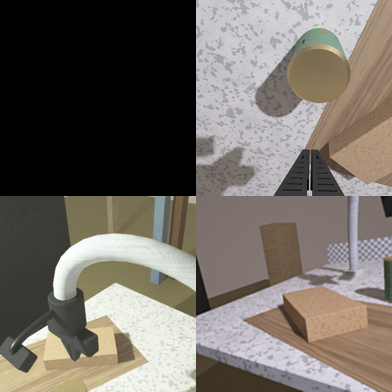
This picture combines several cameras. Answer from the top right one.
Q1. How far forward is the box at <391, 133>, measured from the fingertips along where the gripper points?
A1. 15 cm

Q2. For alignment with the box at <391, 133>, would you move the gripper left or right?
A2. right

